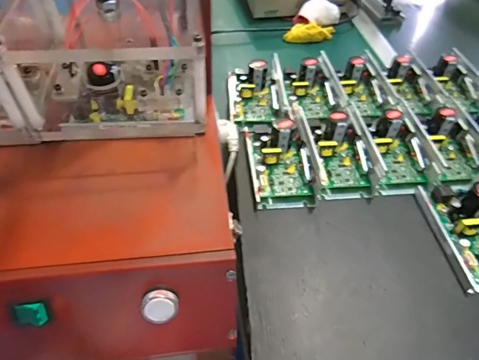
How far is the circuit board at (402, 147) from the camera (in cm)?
46.7
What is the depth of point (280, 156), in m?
0.422
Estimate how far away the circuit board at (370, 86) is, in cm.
54.4
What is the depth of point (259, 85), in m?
0.502
